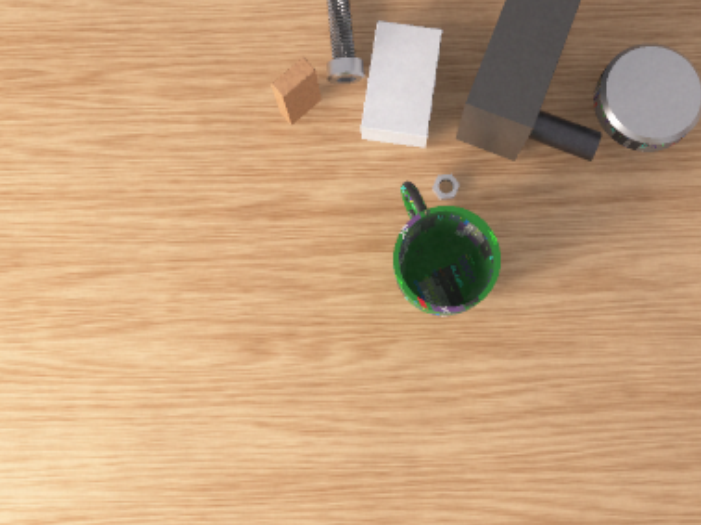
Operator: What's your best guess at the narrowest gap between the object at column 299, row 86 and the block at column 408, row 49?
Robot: 3.8 cm
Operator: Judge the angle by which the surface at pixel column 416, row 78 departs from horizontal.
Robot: 0°
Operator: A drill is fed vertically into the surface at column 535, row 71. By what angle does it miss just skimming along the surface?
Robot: 90°
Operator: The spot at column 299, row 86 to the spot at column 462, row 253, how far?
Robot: 18.9 cm
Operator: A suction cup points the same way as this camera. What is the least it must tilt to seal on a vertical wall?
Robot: 82°
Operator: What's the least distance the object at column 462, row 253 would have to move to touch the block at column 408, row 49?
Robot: 4.3 cm
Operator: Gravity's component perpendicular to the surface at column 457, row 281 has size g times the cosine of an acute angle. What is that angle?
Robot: 0°
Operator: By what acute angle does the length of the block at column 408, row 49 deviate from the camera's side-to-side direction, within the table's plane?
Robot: 81°
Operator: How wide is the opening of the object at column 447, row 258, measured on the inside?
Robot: 7.0 cm
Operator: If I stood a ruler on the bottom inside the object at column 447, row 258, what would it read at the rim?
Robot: 8.9 cm
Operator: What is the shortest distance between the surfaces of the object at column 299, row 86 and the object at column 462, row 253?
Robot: 10.6 cm
